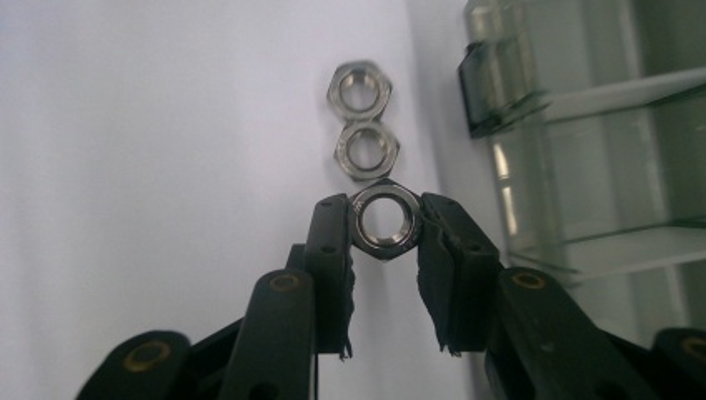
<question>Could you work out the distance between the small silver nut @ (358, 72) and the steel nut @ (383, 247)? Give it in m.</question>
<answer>about 0.066 m</answer>
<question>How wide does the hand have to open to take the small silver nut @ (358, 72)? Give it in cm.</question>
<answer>about 2.2 cm</answer>
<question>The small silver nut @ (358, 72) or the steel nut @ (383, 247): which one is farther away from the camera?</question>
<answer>the small silver nut</answer>
